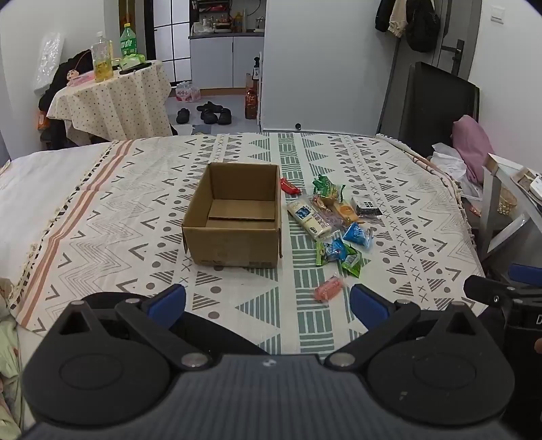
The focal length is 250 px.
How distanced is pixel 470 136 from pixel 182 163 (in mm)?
1025

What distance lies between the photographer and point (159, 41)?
2369mm

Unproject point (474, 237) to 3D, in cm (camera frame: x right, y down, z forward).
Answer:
(65.3, 4.0, 59.9)

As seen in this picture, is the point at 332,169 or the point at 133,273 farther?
the point at 332,169

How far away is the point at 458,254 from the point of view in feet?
1.462

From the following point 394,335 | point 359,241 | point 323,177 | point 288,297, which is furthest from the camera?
point 323,177

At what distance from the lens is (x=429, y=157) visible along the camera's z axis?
766 millimetres

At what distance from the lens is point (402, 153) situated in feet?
2.439

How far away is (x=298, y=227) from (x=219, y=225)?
0.159 meters

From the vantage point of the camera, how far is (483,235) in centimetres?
55.8

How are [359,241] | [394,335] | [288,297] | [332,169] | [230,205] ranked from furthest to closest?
[332,169]
[230,205]
[359,241]
[288,297]
[394,335]

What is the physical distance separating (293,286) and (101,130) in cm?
100.7

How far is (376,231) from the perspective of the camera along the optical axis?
511mm

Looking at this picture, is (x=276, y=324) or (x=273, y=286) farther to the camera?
(x=273, y=286)

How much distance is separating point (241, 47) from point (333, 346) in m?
2.825

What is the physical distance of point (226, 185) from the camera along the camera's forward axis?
0.527 meters

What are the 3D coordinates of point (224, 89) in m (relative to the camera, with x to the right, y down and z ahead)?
(-0.498, -1.543, 2.539)

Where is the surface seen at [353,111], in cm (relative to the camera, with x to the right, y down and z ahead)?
(63.7, -84.5, 166.6)

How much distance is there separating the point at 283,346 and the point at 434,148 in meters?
0.835

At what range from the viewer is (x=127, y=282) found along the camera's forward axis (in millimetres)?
395

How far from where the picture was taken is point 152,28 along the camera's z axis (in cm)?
221.9

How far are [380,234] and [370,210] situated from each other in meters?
0.060
